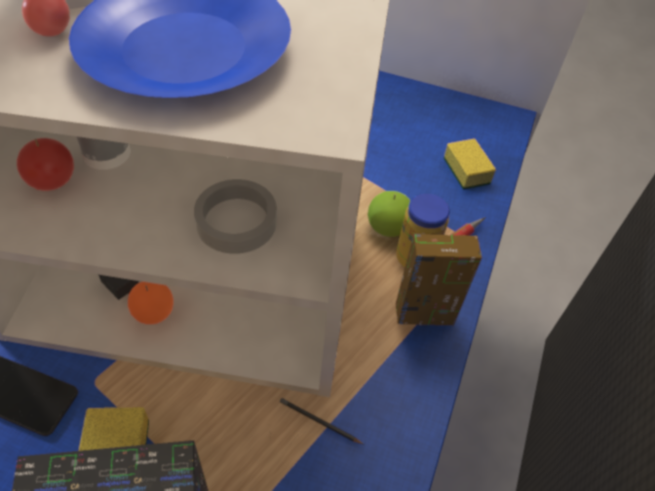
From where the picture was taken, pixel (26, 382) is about 82 centimeters away.
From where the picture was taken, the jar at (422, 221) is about 90 centimeters away.
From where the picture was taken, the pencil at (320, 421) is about 81 centimeters away.
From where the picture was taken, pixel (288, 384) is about 83 centimeters away.
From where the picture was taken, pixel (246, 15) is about 61 centimeters away.
